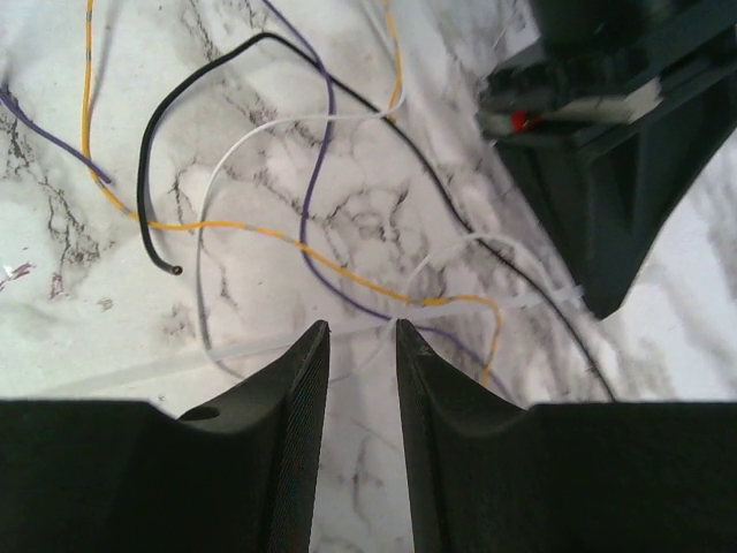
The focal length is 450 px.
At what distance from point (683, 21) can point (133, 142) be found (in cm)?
17.5

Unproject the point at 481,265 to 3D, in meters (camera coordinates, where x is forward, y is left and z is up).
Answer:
(0.221, -0.054, 0.007)

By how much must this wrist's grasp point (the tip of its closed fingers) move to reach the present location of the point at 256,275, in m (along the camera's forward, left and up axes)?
(0.026, 0.039, 0.019)

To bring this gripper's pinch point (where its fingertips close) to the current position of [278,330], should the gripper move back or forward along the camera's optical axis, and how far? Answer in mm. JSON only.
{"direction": "forward", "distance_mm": 26}

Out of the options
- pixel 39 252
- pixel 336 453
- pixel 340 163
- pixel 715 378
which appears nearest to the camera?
pixel 39 252

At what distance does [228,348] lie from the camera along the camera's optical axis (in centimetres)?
16.6

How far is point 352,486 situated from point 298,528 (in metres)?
0.10

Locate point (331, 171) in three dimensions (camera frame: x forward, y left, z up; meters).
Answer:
(0.197, 0.017, 0.047)

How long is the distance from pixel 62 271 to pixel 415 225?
139mm

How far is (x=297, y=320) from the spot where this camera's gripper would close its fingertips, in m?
0.04

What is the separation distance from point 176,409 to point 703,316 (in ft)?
1.01

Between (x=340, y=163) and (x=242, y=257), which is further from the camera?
(x=340, y=163)

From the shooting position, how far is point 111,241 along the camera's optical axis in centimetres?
15.7

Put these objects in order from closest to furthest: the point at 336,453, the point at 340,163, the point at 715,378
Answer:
the point at 336,453 → the point at 340,163 → the point at 715,378

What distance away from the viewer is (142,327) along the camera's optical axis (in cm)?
15.6

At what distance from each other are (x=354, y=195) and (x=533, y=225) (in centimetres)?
10.3

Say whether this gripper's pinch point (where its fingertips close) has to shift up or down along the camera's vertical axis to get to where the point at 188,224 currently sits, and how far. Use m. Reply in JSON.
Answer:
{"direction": "up", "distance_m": 0.038}

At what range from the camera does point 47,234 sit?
0.15 metres

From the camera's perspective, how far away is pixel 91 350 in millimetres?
148

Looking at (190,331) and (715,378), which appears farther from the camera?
(715,378)

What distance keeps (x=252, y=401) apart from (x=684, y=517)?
69mm

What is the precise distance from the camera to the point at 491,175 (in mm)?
235

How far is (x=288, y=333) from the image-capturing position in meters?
0.18

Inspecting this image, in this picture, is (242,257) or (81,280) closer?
(81,280)

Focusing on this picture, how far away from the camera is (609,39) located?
12.3cm

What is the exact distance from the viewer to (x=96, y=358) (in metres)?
0.15

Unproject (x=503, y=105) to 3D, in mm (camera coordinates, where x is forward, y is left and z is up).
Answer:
(157, -46, 60)
